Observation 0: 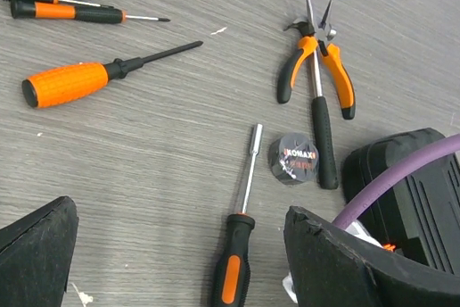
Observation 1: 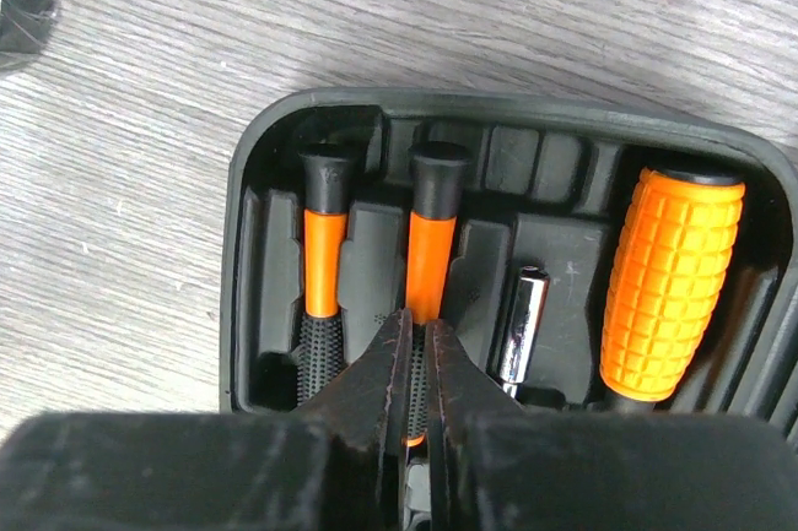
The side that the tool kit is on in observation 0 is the right.
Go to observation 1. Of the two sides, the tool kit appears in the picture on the right.
